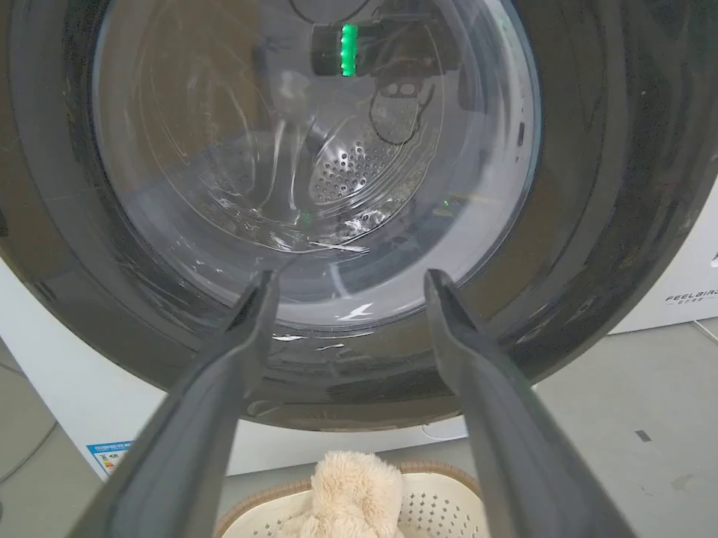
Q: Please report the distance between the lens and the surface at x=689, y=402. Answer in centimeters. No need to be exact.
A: Depth: 64 cm.
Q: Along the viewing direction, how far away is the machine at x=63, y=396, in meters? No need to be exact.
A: That's 0.39 m.
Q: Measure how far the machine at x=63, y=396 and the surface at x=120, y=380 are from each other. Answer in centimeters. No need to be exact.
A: It's about 7 cm.
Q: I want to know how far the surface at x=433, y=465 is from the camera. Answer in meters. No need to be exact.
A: Maybe 0.41 m.
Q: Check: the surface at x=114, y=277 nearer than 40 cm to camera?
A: Yes
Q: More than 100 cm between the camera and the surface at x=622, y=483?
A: No
